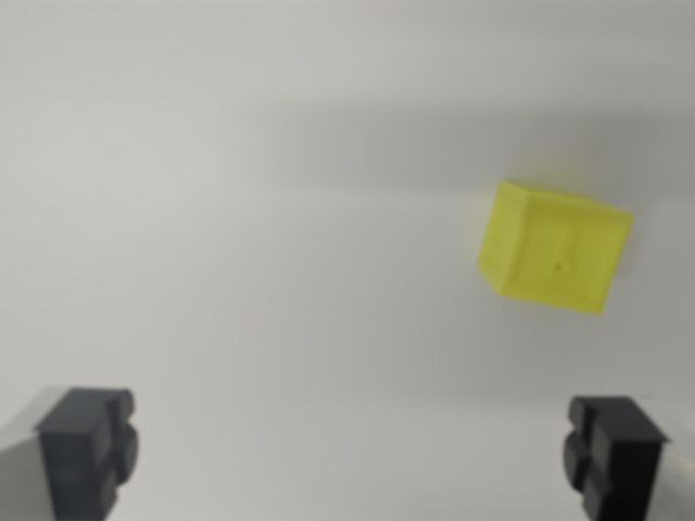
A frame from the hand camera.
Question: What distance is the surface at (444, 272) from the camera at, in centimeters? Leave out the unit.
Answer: 33

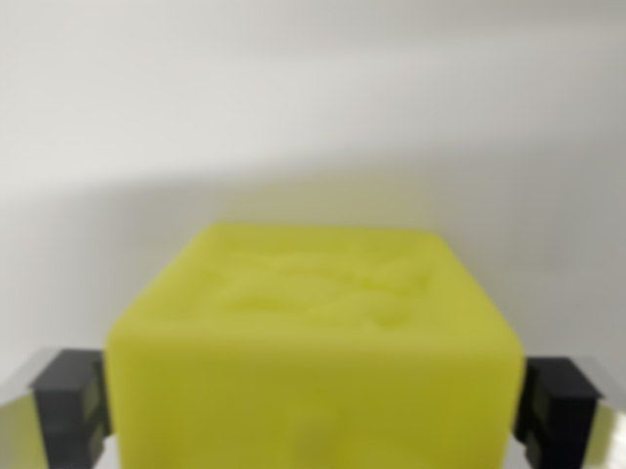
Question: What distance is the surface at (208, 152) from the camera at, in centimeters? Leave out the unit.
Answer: 11

